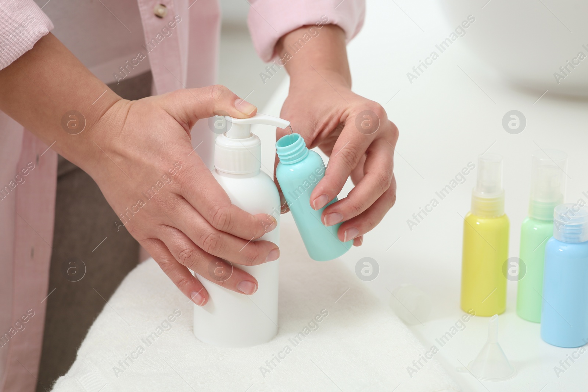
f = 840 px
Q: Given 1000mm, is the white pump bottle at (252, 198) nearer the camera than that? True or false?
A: True
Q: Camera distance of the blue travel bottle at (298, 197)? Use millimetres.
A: Approximately 594mm
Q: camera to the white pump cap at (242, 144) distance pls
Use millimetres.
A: Approximately 572mm
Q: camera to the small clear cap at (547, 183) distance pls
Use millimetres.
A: Approximately 655mm
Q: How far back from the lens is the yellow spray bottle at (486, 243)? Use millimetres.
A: Approximately 670mm
